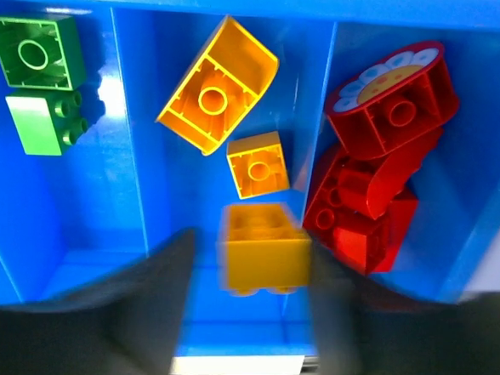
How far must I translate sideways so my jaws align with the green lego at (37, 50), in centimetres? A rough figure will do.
10 to the left
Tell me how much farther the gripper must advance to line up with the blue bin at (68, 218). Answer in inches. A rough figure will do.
2
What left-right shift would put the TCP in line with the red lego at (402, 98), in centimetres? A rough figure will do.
7 to the right
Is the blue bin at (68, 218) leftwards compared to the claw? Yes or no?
yes
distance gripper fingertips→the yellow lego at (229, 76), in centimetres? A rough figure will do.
7
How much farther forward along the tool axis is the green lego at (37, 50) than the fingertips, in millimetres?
76
